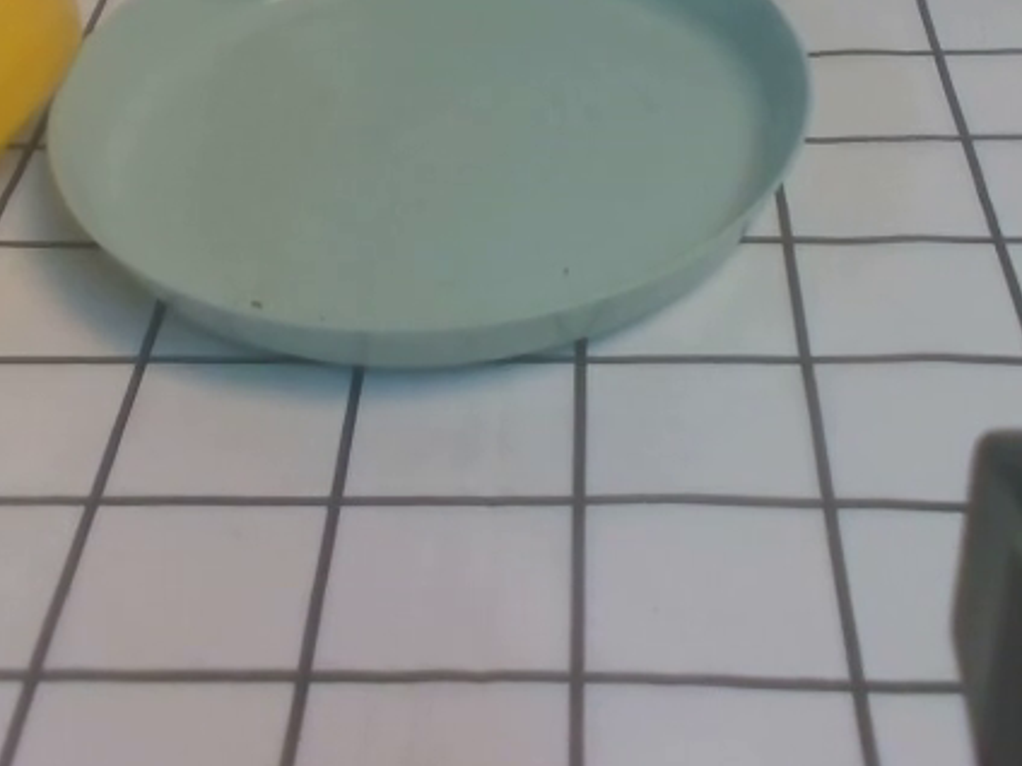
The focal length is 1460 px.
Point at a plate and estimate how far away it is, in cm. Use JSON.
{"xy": [437, 131], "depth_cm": 39.1}
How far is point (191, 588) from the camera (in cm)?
28.7
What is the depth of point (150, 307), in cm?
35.0
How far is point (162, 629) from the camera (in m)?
0.280
